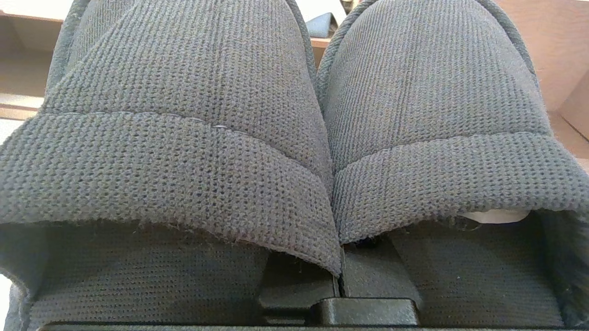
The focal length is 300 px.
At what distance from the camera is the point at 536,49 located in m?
1.33

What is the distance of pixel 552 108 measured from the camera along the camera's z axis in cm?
151.0

